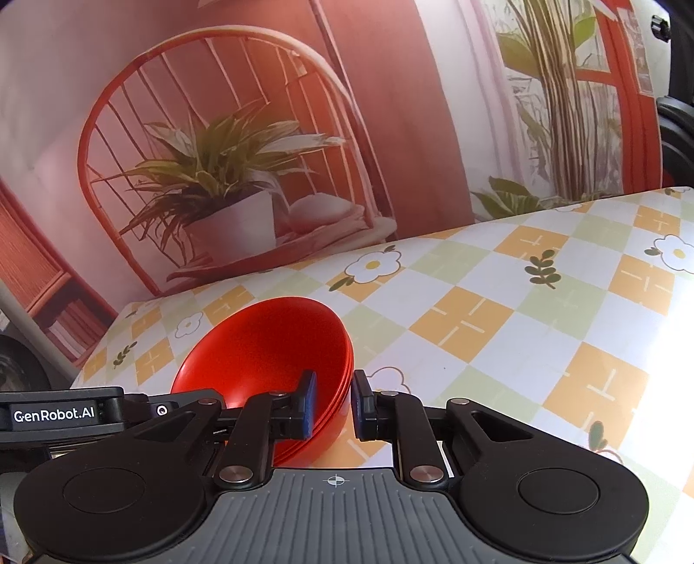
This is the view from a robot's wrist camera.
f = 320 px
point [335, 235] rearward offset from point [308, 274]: 0.111 meters
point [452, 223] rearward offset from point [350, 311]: 0.162 meters
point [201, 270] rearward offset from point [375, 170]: 0.102 meters
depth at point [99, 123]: 0.301 meters
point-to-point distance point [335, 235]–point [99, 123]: 0.384 meters
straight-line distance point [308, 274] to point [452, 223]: 0.234 meters
